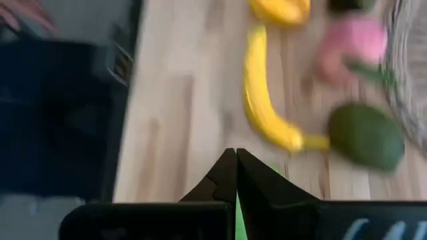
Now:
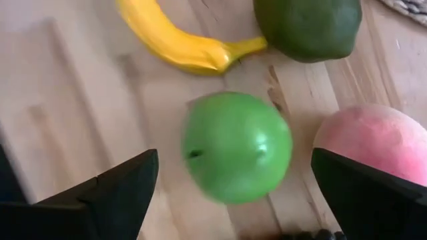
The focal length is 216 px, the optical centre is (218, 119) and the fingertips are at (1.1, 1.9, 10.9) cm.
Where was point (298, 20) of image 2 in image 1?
[360, 140]
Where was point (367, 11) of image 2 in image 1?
[410, 152]
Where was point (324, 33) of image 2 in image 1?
[378, 153]
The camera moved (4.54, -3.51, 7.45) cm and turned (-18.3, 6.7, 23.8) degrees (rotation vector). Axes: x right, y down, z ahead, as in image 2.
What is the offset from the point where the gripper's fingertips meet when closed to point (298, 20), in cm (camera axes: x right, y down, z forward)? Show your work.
In image 1: (360, 140)
Lens distortion: small, but the shift is too small to rely on once the turn is undone
Depth ~ 13.9 cm
Right of the camera = (x - centre x) * depth / focal length = (298 - 218) * 13.9 / 216 = 5.1 cm
Down from the camera = (y - centre y) * depth / focal length = (20 - 119) * 13.9 / 216 = -6.4 cm
From the fingertips = (right, down, depth) - fingertips = (5.1, -6.4, 13.9) - (1.1, 1.9, 10.9) = (4.0, -8.3, 3.0) cm
Between the fingers? no
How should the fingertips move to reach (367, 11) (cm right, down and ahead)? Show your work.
In image 1: (410, 152)
Lens distortion: small
Without the rotation = (410, 152) rotated by (18.3, -6.7, -23.8) degrees = (362, 11)
Parallax in x = 362 - 367 = -5 px, too small to triangulate
Depth ~ 18.6 cm
Right of the camera ~ 13.0 cm
Down from the camera ~ -9.5 cm
From the fingertips = (right, down, depth) - fingertips = (13.0, -9.5, 18.6) - (1.1, 1.9, 10.9) = (11.9, -11.4, 7.7) cm
Between the fingers? no
